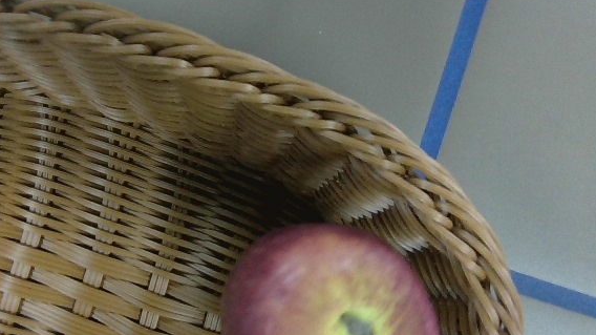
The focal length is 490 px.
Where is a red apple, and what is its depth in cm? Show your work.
Position in the image: (332, 329)
Edges: (222, 331), (439, 331)
Size in the image = 439 − 222 = 217 px
Real size ≈ 7.9 cm
Depth = focal length × real size ÷ size in the image = 490 × 7.9 ÷ 217 = 17.8 cm
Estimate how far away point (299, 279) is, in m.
0.17
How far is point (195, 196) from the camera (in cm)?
22.3
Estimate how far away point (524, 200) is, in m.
0.23
